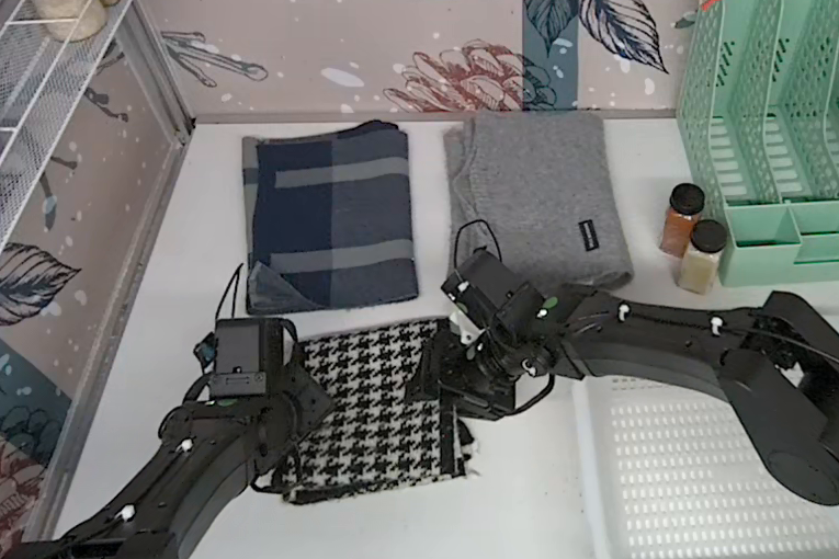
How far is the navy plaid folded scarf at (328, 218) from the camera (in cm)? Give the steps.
Opposite edges: (243, 223), (412, 212)
Actual size ~ 23.0 cm
Size in pixels = sqrt((412 - 243)**2 + (223 - 212)**2) = 169 px
Focal length ~ 800 px
Depth = focal length * actual size / size in pixels = 800 * 23.0 / 169 = 108.9 cm
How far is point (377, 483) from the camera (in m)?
0.859
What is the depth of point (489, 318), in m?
0.781
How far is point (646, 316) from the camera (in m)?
0.664
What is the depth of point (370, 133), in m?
1.196
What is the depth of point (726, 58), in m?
1.166
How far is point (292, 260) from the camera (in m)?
1.044
